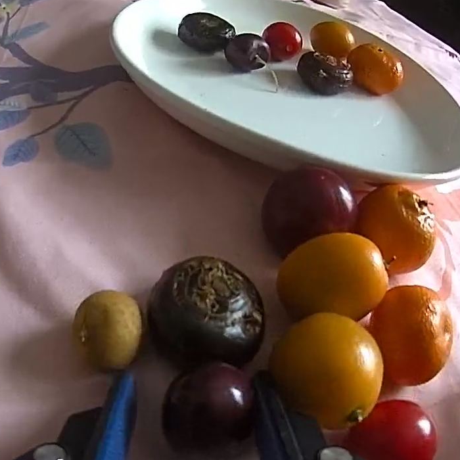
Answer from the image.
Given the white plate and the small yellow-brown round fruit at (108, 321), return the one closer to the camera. The small yellow-brown round fruit
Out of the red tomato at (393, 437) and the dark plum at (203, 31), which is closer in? The red tomato
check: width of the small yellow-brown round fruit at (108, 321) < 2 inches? Yes
